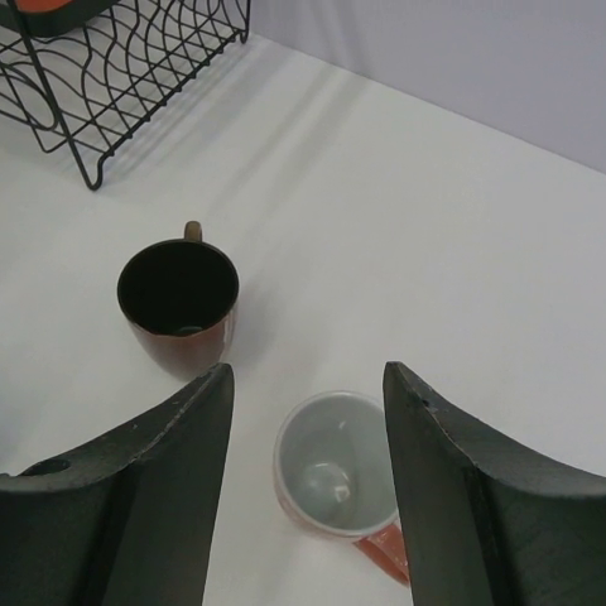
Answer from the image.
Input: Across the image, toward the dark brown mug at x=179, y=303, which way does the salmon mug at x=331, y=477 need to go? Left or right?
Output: left
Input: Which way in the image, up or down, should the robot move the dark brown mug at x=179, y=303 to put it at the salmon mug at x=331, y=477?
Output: down
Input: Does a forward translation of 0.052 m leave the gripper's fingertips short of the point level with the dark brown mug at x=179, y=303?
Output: yes
